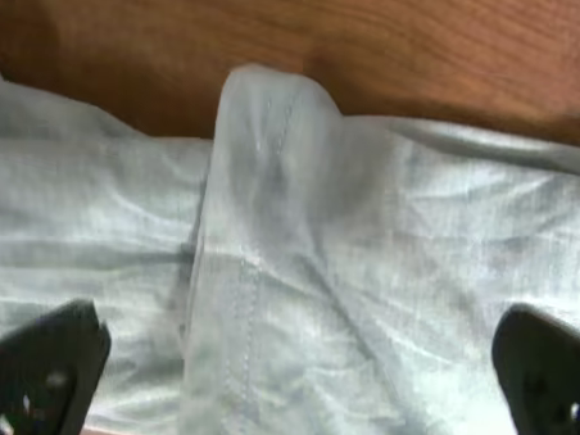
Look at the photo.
Query: Taking 6 centimeters as the threshold, is point (179, 177) beyond it from the camera? Return a boolean.
Result: true
Query: Using depth, how far is point (89, 60) from point (198, 159) in centimeters? Answer in a sentence.
Result: I get 6.4 centimeters.
Query: Along the viewing direction, how far away is point (89, 60) in centimeters? Answer in a sentence.
Result: That's 15.3 centimeters.
